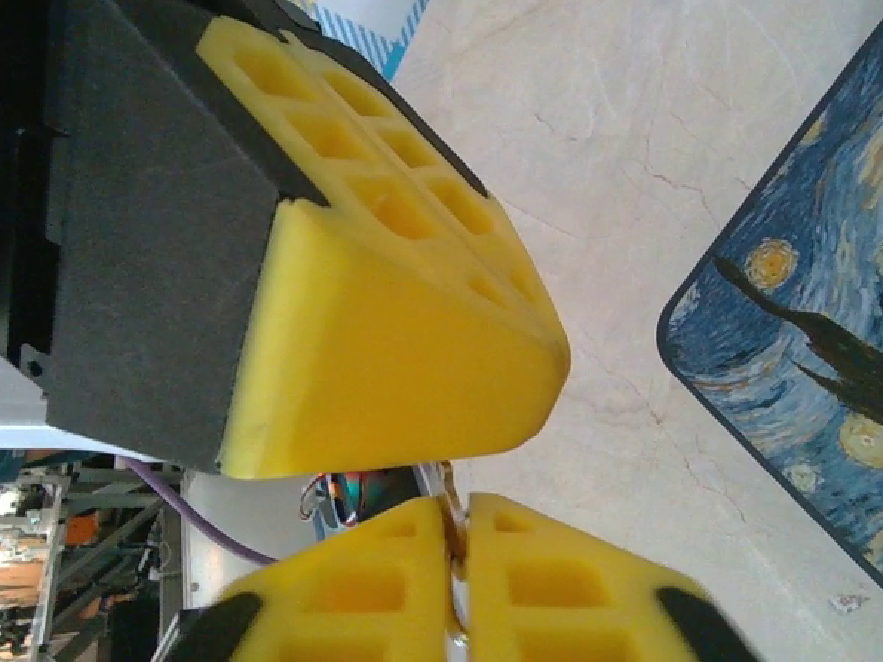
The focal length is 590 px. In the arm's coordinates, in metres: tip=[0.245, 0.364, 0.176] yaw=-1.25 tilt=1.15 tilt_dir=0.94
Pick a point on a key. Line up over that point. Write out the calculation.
Key: at (451, 521)
Where the gripper would land: (864, 528)
Error right in the picture ~ 0.011 m, ignoring height (the point only appears left of the landing spot because of the viewpoint)
Error up in the picture ~ 0.001 m
Picture right, in the arm's axes = (cos(yaw), sin(yaw)) = (cos(-1.25), sin(-1.25)) = (0.315, -0.949)
Picture up, in the arm's axes = (-sin(yaw), cos(yaw)) = (0.949, 0.315)
Move = error right * picture right + error up * picture up = 0.011 * (0.315, -0.949) + 0.001 * (0.949, 0.315) = (0.004, -0.010) m
Target = tip + move = (0.245, 0.364) + (0.004, -0.010) = (0.249, 0.354) m
Length of the move = sqrt(0.004**2 + (-0.010)**2) = 0.011 m
Lined up already (within 0.02 m)? 0.011 < 0.02, so yes
